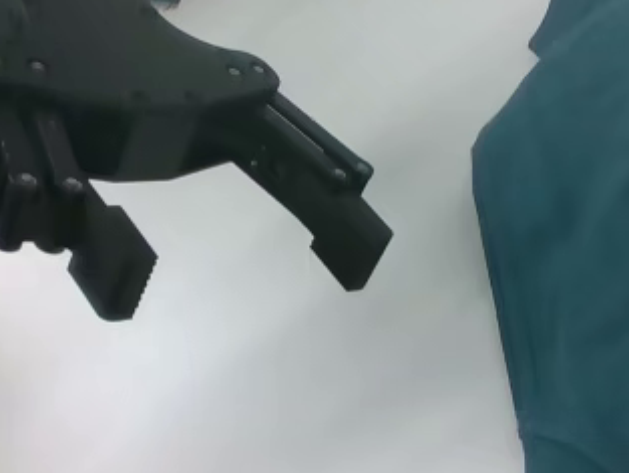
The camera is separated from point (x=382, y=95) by 53.9 cm.
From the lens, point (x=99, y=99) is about 30.5 cm away.
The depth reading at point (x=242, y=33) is 66.6 cm.
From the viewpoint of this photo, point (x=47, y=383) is 53.2 cm away.
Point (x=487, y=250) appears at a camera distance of 42.3 cm.
